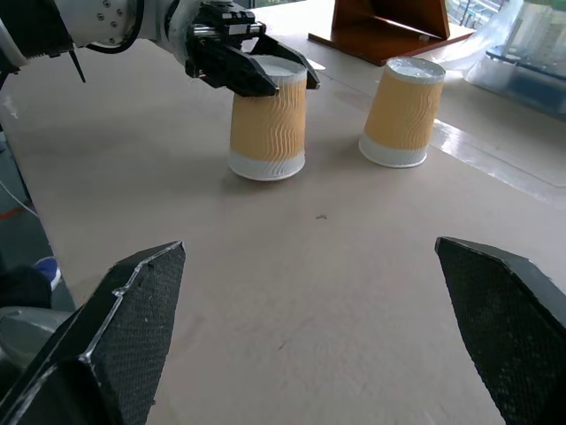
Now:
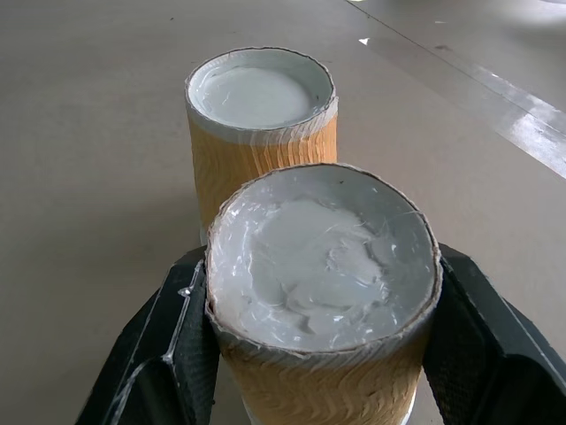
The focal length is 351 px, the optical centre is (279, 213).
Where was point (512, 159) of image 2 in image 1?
[428, 146]
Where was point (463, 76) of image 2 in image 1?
hidden
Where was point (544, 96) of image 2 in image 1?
[441, 114]
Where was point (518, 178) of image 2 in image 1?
[433, 154]
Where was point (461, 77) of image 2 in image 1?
hidden
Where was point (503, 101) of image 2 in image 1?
hidden
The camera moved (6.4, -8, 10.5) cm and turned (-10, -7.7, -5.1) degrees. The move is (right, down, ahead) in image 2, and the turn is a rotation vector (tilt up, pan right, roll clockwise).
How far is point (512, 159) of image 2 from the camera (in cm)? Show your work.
In image 1: (428, 146)
Lens distortion: small
With the camera's turn undone = (428, 146) rotated by (10, 7.7, 5.1) degrees = (506, 90)
Shift in y = 90 - 159 = -69 px
Pixels from centre = 90 - 213 = -123 px
Depth = (focal length * move down - pixels from centre * move ahead) / shift = (351 * (-8) - (-123) * 10.5) / (-69) = (-2808 - (-1291.5)) / (-69) = -1516.5 / (-69) = 22.0 cm
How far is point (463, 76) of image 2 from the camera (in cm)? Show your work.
In image 1: hidden, so can't triangulate
Depth by eye ≈ 27.2 cm
